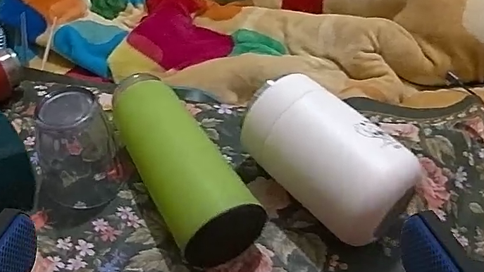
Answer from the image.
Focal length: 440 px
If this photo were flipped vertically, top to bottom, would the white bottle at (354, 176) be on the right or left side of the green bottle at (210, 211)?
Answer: right
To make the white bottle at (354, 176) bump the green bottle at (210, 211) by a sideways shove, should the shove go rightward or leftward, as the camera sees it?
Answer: leftward
